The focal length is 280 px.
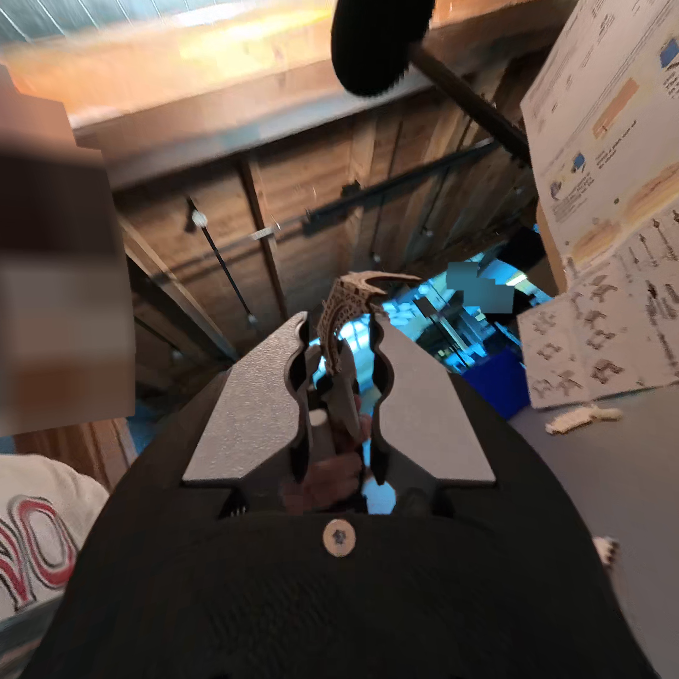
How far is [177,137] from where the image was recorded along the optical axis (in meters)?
1.63

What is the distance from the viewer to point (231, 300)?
4.22 m

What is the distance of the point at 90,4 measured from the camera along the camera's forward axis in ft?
4.24

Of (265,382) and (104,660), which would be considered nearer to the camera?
(104,660)

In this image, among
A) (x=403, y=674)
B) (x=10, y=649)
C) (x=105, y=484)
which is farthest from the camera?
(x=105, y=484)

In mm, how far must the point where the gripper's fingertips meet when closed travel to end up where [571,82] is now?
574

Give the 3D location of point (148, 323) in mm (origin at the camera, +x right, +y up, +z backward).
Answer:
(-2461, 207, -3668)

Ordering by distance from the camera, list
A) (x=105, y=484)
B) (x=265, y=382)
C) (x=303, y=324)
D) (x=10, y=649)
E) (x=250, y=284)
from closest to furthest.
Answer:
(x=265, y=382)
(x=303, y=324)
(x=10, y=649)
(x=105, y=484)
(x=250, y=284)

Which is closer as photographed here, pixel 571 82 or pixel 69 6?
pixel 571 82

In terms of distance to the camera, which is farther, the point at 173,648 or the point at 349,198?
the point at 349,198

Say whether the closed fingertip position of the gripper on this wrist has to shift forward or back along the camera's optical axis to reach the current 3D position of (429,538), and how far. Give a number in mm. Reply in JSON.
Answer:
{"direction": "back", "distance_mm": 103}

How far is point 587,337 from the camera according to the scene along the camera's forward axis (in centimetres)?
37.2

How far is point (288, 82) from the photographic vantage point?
174.1 cm

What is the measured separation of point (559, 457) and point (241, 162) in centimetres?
314.1

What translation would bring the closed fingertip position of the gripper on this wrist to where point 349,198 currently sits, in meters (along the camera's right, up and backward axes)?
(0.118, 1.580, -3.079)

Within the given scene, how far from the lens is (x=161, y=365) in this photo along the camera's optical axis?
15.089 feet

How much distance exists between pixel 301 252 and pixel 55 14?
304.3 centimetres

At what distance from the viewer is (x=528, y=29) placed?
2332 millimetres

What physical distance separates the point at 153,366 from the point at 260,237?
2917 millimetres

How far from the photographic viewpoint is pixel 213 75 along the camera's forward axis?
157.6 cm

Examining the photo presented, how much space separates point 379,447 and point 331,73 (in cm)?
244.0

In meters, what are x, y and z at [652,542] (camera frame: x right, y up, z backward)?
(0.156, -0.101, -0.142)

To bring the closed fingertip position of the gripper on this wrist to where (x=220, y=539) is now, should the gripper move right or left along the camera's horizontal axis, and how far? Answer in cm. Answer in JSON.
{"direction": "left", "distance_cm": 2.1}

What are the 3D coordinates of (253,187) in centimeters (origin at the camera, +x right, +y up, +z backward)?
(-82.9, 146.3, -274.4)

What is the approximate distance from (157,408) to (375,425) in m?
5.97

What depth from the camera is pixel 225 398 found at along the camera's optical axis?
0.271ft

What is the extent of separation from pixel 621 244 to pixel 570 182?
0.510 ft
